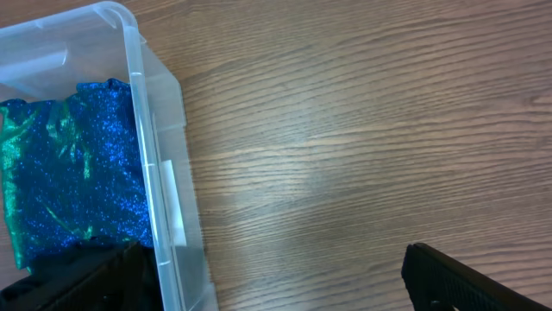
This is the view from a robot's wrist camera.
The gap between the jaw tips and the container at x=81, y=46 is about 314 millimetres.
